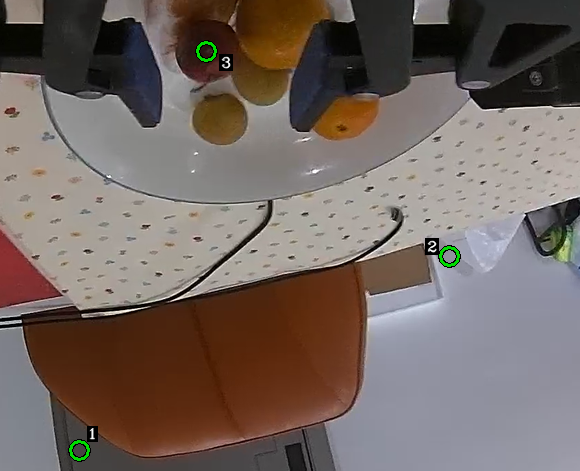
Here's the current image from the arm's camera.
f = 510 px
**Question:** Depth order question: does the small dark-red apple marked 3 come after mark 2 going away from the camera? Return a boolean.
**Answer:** False

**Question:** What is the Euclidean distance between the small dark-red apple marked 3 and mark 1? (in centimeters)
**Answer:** 164.3

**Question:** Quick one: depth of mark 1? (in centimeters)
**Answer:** 147.2

